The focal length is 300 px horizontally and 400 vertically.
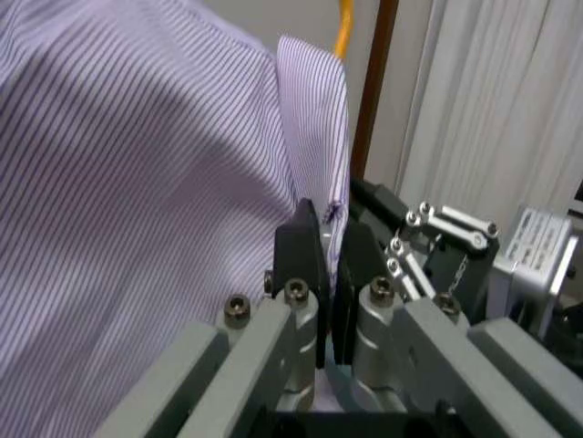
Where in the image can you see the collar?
(314, 109)

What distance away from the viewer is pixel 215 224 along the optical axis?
17.3 cm

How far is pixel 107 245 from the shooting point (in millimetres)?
147

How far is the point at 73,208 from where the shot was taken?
13.6cm

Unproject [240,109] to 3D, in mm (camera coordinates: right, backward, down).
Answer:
(-26, -161, -45)

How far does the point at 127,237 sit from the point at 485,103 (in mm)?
1156

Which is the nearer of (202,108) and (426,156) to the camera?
(202,108)

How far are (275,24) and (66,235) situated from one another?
685mm

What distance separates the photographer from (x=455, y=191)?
1.065 metres

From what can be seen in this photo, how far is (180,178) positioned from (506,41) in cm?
116.0

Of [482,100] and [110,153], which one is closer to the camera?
[110,153]

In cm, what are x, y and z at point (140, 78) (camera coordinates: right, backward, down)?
(-6.8, -13.5, -4.8)

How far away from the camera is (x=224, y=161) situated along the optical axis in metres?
0.161

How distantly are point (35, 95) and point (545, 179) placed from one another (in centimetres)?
127.0

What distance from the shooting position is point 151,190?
0.498ft

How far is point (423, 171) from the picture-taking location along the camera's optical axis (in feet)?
3.781

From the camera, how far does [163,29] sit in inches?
5.92
